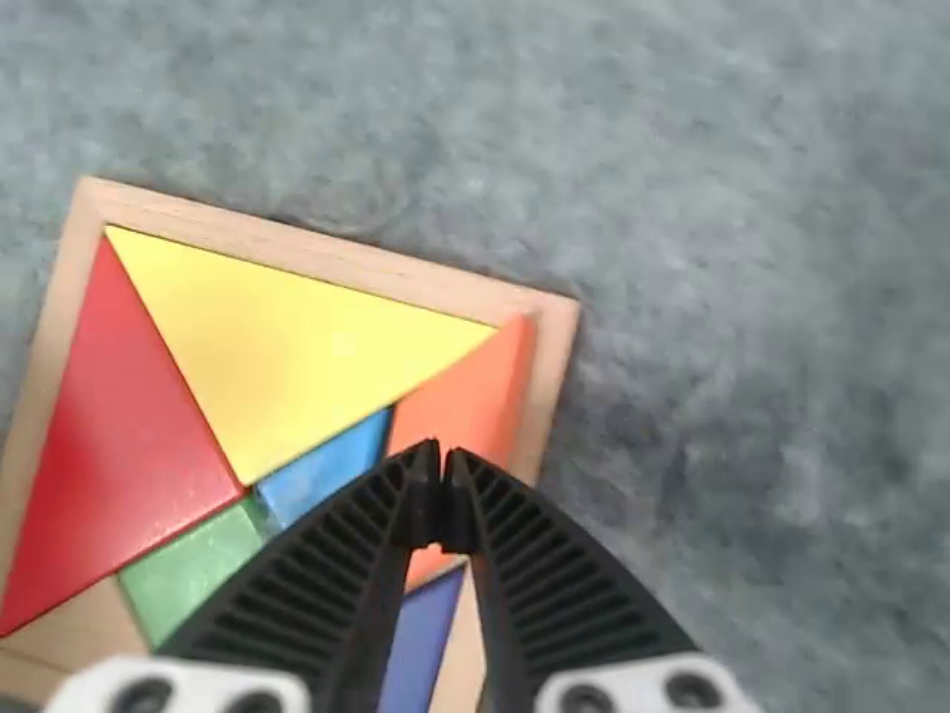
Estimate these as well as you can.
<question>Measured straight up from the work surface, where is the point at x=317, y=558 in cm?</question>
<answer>6.5</answer>
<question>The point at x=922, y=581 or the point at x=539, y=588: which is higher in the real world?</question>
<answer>point at x=539, y=588</answer>
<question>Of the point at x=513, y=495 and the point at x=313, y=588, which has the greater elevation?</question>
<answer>point at x=313, y=588</answer>
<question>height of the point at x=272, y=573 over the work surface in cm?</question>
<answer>6.8</answer>
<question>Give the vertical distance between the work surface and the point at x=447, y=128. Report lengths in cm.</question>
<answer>0.0</answer>
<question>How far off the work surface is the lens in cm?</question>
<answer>15.7</answer>
